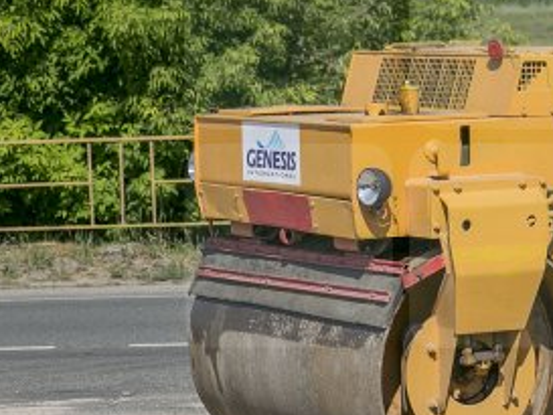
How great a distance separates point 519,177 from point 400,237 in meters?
0.54

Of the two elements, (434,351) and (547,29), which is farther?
(547,29)

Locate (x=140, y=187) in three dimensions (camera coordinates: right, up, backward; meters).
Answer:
(-1.26, 0.19, -21.67)

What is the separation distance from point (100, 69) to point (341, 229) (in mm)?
13295

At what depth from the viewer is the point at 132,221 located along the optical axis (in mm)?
22041

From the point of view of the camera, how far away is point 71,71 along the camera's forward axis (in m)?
22.4

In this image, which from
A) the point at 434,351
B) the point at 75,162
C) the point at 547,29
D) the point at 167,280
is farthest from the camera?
the point at 547,29

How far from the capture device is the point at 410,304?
930 centimetres

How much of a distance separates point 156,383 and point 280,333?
332cm

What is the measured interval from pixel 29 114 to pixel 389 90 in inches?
494

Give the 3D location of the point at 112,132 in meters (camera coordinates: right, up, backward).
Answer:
(-1.60, 0.73, -22.62)

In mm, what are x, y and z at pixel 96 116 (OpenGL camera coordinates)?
(-1744, 884, -22501)

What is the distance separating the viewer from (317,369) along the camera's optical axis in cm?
948

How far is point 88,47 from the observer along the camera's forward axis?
22.3m

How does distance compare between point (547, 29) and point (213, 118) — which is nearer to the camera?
point (213, 118)

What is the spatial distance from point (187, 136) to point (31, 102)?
208 centimetres

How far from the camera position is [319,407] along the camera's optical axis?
9.54m

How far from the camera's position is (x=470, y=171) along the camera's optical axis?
9.39 metres

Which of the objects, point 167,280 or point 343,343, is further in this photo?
point 167,280

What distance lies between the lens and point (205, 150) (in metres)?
10.5

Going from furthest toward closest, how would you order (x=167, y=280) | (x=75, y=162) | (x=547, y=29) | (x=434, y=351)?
(x=547, y=29)
(x=75, y=162)
(x=167, y=280)
(x=434, y=351)

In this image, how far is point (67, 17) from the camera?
22470 mm

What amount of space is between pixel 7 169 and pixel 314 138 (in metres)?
12.8
